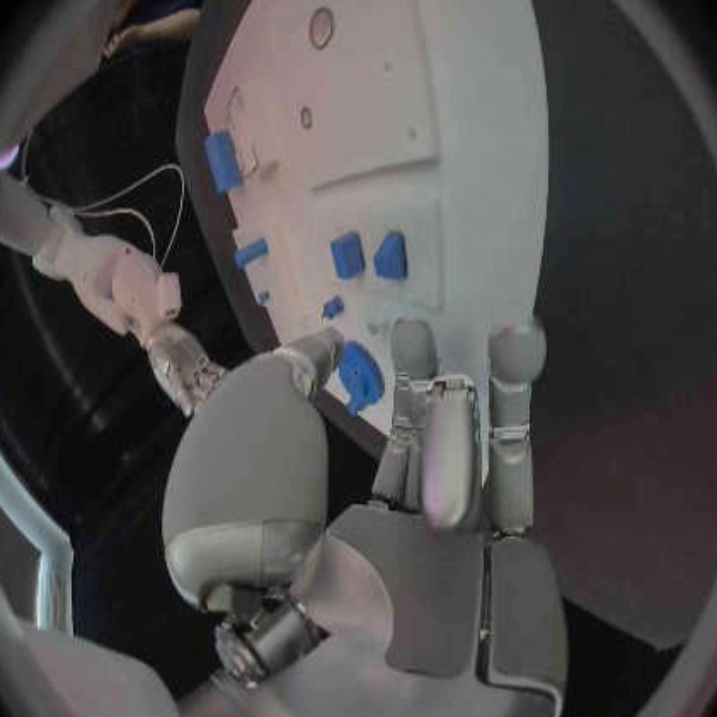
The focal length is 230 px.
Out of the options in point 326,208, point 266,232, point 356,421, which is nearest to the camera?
point 326,208

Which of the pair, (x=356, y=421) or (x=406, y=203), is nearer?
(x=406, y=203)

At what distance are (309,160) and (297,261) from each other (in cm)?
9.4

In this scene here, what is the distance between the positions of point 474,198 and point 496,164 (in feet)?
0.056

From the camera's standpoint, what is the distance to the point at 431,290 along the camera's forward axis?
0.127 metres

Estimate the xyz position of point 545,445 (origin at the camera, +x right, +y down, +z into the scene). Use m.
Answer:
(0.123, 0.044, 0.117)

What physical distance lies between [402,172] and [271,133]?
0.130 meters

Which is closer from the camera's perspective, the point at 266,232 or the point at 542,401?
the point at 542,401

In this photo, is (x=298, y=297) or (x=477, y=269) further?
(x=298, y=297)

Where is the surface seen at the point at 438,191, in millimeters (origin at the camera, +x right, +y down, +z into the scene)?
(40, -68, 102)

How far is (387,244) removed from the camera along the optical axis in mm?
122

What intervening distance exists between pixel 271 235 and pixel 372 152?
0.167m

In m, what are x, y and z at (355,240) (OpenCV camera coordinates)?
(-0.002, -0.062, 0.145)

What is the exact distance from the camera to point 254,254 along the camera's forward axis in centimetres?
23.6

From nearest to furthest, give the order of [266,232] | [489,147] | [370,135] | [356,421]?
[489,147]
[370,135]
[266,232]
[356,421]

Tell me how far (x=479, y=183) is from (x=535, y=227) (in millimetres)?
30

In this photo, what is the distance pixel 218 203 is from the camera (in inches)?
13.83

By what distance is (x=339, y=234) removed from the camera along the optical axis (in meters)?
0.160

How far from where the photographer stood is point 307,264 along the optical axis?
0.713 ft

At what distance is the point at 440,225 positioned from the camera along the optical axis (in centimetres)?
10.9

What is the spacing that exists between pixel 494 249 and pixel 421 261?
4.1 cm

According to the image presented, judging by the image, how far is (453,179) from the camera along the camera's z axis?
0.307 feet

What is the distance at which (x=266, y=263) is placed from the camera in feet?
0.903
